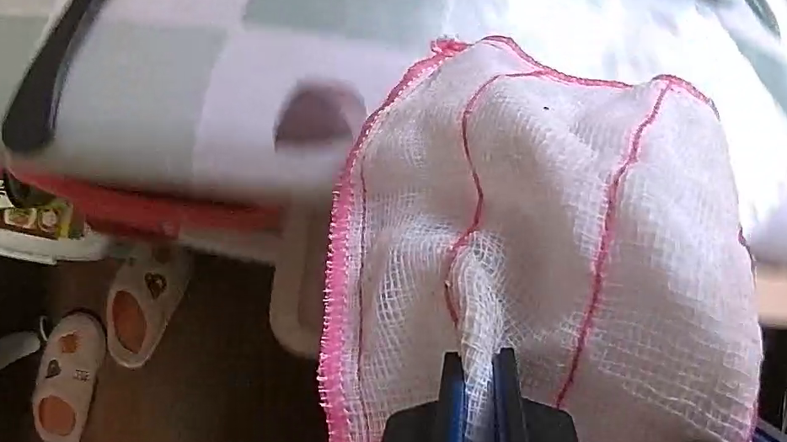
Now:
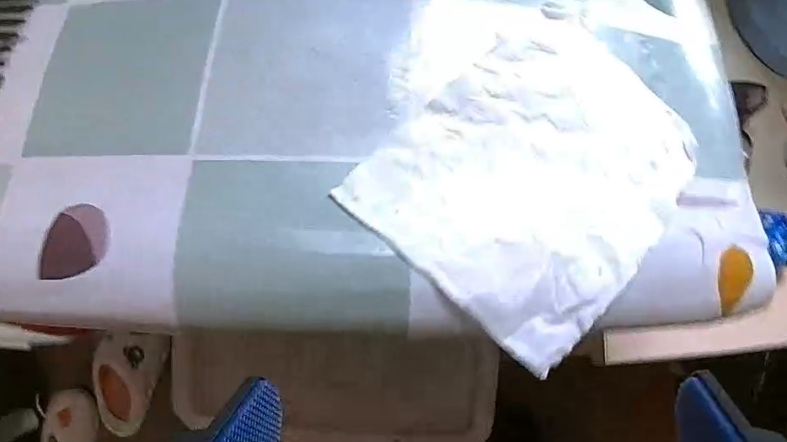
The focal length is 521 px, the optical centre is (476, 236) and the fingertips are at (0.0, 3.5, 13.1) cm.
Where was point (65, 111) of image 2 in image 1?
out of view
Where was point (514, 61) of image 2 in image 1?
[681, 45]
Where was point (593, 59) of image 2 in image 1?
[731, 57]
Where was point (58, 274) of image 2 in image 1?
[297, 140]
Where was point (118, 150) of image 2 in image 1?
[363, 36]
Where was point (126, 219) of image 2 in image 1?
[374, 99]
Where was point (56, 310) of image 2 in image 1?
[282, 178]
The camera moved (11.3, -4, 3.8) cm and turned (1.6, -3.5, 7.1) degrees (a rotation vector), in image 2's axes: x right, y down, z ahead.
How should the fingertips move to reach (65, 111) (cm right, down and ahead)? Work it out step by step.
Match in image 1: out of view, so can't triangulate
Estimated depth: about 18.8 cm
Right of the camera: about -19.9 cm
Down from the camera: about -6.1 cm
Offset = (right, down, depth) - fingertips = (-19.9, -6.1, 18.8) - (0.0, 3.5, 13.1) = (-19.9, -9.6, 5.7) cm
Between the fingers? no
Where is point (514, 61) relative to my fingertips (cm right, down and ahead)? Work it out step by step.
Match in image 1: (681, 45)
Lens distortion: too large to triangulate
Estimated depth: about 25.1 cm
Right of the camera: about 1.9 cm
Down from the camera: about -8.8 cm
Offset = (right, down, depth) - fingertips = (1.9, -8.8, 25.1) - (0.0, 3.5, 13.1) = (1.9, -12.3, 12.0) cm
Between the fingers? no
